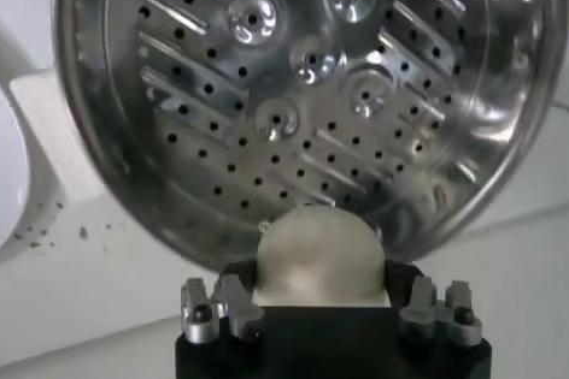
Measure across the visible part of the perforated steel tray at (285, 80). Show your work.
Real size: about 29.0 cm
Opposite edges: (71, 110), (545, 110)
Size in the image = 545 - 71 = 474 px
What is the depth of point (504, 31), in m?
0.293
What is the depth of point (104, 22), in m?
0.249
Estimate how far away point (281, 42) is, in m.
0.284
